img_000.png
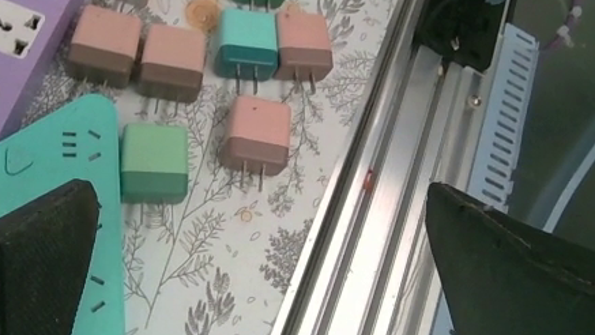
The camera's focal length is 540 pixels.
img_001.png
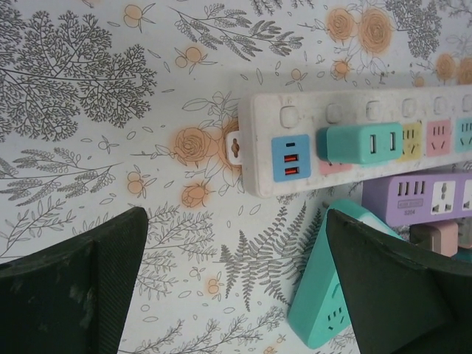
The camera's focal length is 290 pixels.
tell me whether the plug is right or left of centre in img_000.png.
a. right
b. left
b. left
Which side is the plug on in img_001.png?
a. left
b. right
b. right
